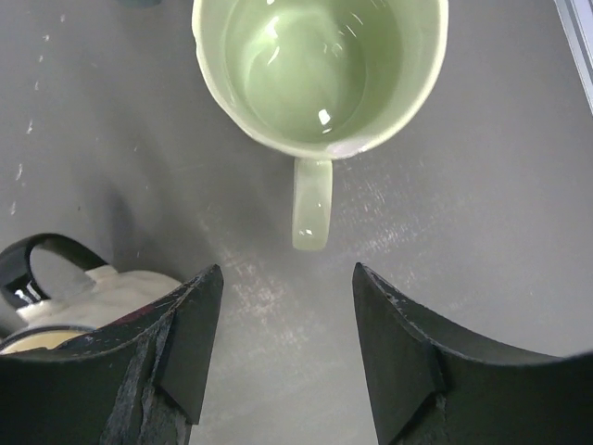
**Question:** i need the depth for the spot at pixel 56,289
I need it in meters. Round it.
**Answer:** Roughly 0.22 meters.

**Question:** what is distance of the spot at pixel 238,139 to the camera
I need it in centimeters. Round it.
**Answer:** Approximately 21 centimeters.

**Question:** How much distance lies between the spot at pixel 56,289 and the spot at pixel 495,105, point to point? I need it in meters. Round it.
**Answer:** Somewhere around 0.29 meters.

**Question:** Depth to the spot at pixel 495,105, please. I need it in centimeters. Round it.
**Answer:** I'd say 22 centimeters.

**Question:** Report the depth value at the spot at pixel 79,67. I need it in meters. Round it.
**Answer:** Maybe 0.20 meters.

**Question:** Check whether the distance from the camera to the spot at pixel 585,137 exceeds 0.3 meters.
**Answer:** No

